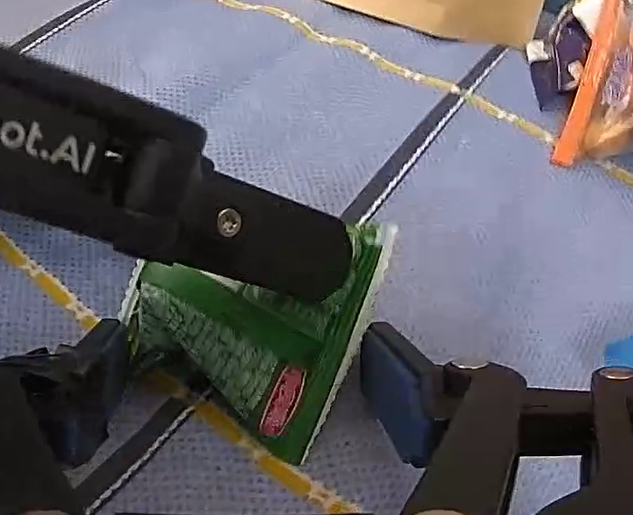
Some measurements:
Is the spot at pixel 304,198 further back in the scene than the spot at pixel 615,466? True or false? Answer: true
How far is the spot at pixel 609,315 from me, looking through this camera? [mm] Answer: 179 mm
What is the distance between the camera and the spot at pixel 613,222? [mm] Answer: 203 mm
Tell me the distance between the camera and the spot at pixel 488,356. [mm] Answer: 170 mm
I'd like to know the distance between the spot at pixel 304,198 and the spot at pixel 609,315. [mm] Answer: 97 mm
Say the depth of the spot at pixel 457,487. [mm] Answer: 69 mm
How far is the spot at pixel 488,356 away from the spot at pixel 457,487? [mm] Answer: 105 mm
